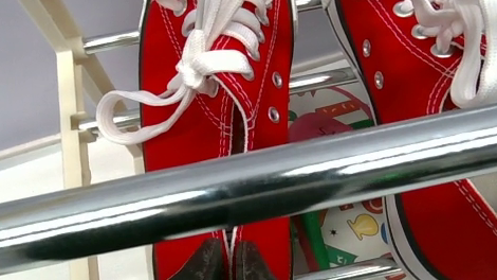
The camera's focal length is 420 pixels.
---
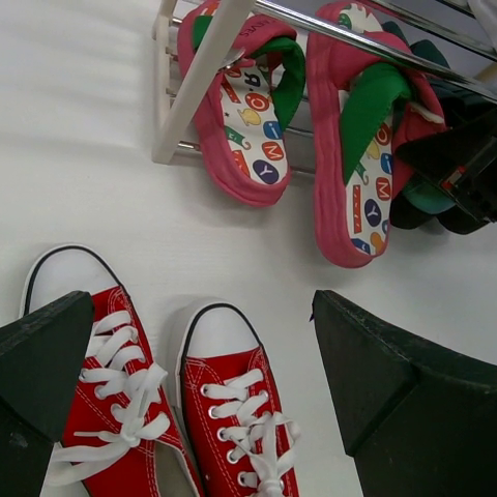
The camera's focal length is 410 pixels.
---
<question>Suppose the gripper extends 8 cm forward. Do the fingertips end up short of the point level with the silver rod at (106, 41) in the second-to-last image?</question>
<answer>Yes</answer>
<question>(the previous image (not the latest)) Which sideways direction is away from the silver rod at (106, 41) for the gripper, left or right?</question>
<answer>Right</answer>
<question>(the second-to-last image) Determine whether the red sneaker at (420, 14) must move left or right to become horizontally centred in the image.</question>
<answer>Left</answer>
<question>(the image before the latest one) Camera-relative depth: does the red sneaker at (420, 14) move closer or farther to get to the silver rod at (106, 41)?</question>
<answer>Farther</answer>
